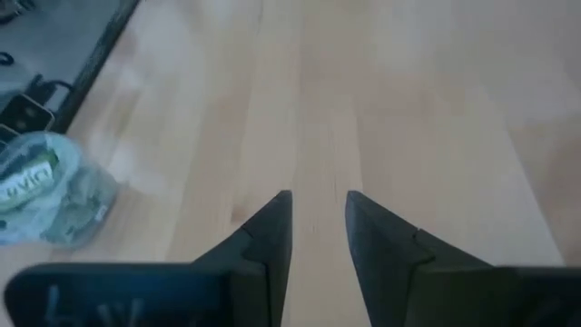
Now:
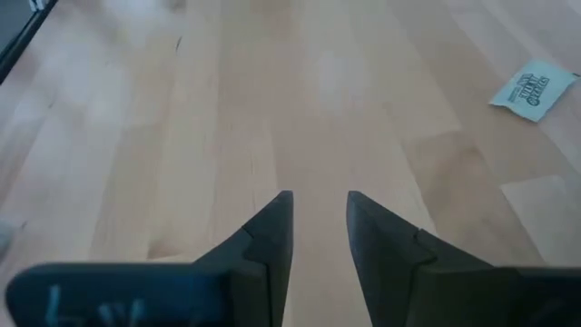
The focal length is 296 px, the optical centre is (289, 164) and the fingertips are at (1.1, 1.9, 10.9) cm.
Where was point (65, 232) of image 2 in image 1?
[160, 190]
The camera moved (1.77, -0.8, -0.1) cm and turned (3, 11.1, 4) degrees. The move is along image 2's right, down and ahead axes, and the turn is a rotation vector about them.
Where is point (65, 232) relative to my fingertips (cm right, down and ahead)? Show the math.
Match in image 1: (160, 190)
Lens distortion: small, but the parallax is too slight for a reliable depth
Depth: about 21.7 cm
Right of the camera: about -16.6 cm
Down from the camera: about 5.1 cm
From the fingertips = (right, down, depth) - fingertips = (-16.6, 5.1, 21.7) - (1.1, 1.9, 10.9) = (-17.7, 3.2, 10.8) cm
If I closed now, would that point be between the fingertips? no
